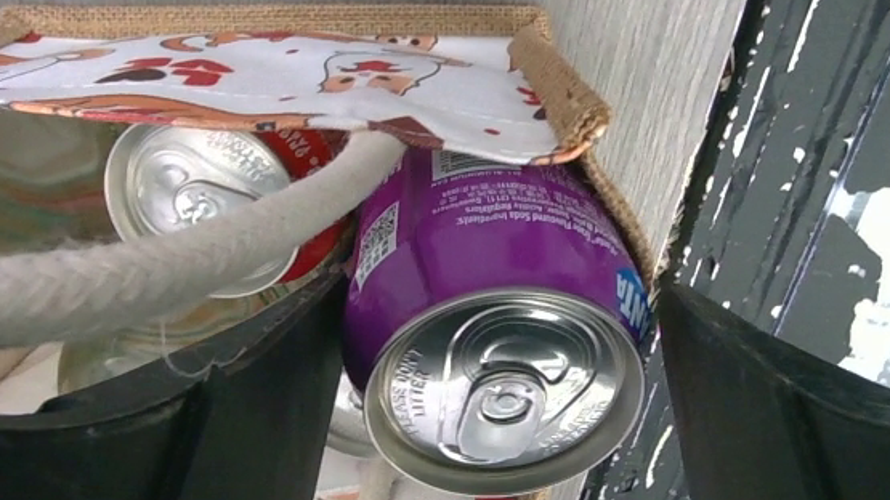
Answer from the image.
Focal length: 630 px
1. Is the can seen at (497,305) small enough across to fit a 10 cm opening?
yes
